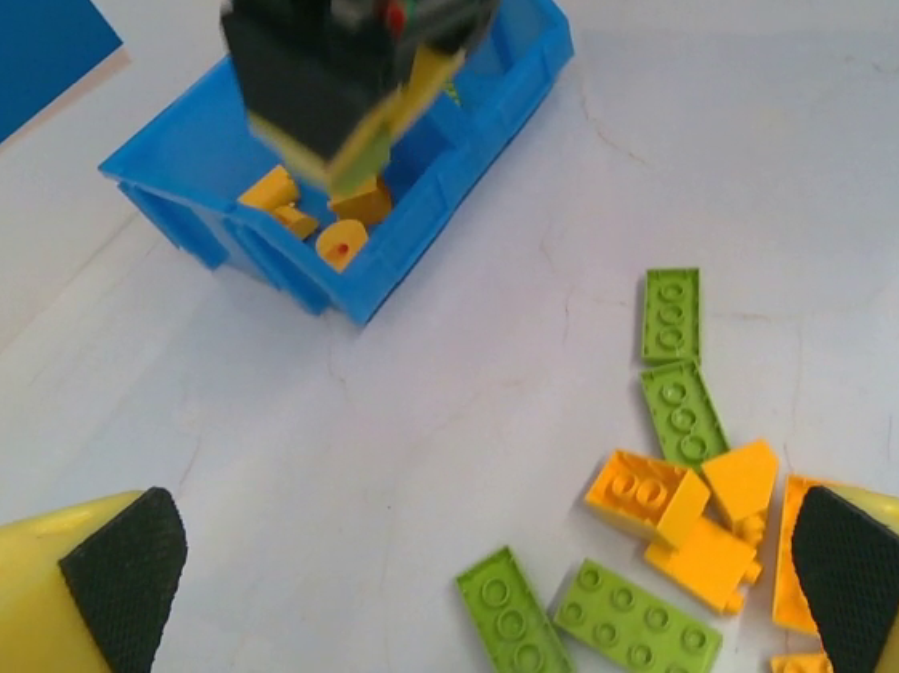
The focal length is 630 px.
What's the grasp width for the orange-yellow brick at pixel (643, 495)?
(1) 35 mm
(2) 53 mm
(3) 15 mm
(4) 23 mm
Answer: (1) 35 mm
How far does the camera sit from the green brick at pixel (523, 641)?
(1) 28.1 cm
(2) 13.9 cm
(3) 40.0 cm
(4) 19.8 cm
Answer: (1) 28.1 cm
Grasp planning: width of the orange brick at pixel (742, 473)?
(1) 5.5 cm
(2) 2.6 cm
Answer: (2) 2.6 cm
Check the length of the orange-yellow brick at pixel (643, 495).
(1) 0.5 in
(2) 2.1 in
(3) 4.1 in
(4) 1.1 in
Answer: (2) 2.1 in
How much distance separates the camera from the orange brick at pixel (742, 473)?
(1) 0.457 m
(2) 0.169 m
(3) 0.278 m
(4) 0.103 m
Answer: (3) 0.278 m
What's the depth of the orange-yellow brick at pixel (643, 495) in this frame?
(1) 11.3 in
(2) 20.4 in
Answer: (1) 11.3 in
